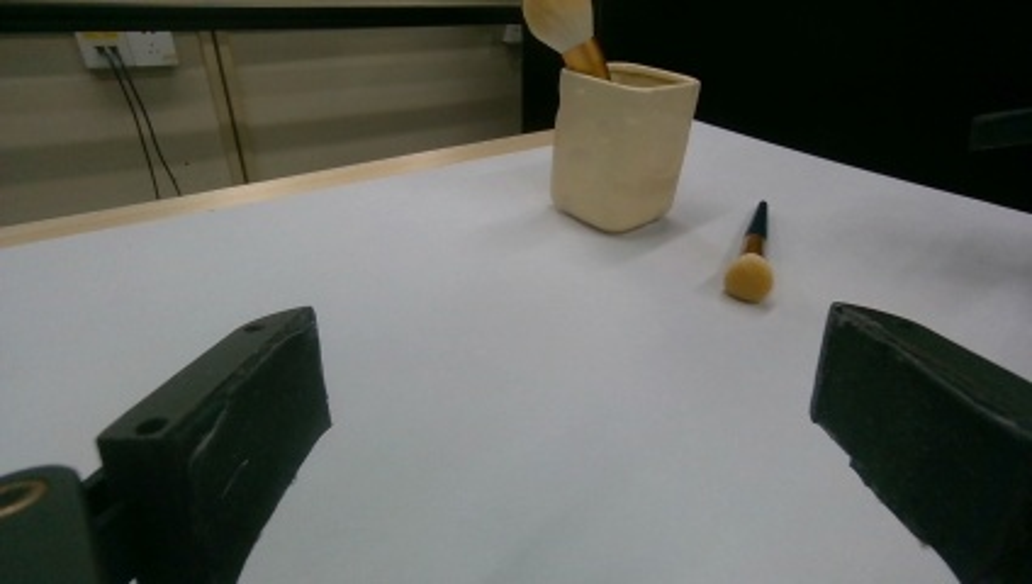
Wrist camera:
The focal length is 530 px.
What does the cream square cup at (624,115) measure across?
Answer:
9.6 cm
